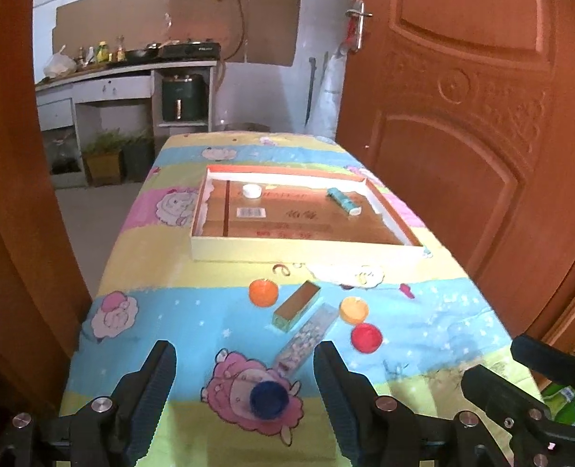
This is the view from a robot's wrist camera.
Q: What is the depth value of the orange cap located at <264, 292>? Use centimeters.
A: About 28.7 centimeters.
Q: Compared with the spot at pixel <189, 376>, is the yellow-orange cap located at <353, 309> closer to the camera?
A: No.
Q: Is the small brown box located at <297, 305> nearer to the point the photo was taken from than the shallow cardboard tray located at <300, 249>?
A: Yes.
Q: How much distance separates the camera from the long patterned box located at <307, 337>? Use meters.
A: About 0.240 meters.
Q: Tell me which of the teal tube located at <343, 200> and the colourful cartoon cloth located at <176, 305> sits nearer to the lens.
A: The colourful cartoon cloth.
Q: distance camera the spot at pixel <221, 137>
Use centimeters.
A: About 78.5 centimeters.
